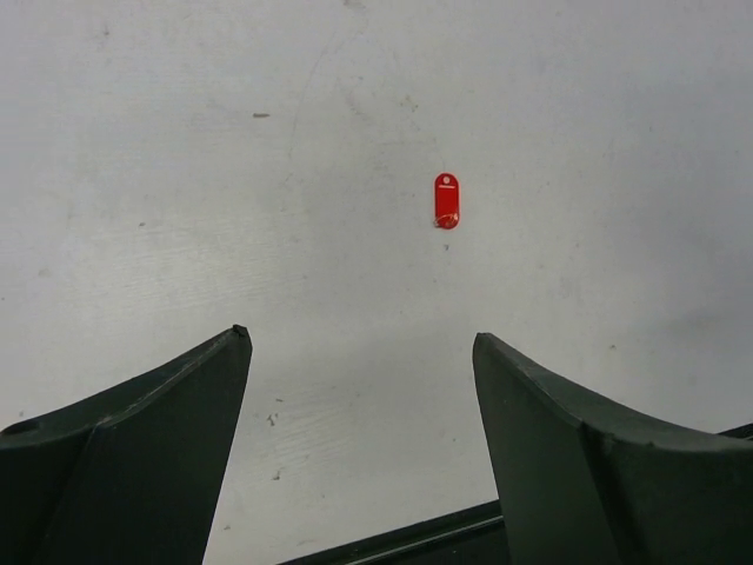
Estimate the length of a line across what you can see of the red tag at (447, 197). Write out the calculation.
True size ≈ 4.8 cm
Edges: (447, 173), (447, 228)
Size in the image = 228 − 173 = 55 px
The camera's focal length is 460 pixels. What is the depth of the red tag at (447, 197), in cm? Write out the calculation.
Depth = focal length × true size / size in the image = 460 × 4.8 / 55 = 40.1 cm
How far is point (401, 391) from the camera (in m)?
0.38
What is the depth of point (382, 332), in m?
0.38
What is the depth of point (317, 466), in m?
0.36
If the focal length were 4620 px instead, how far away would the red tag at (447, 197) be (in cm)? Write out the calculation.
Depth = focal length × true size / size in the image = 4620 × 4.8 / 55 = 403.2 cm
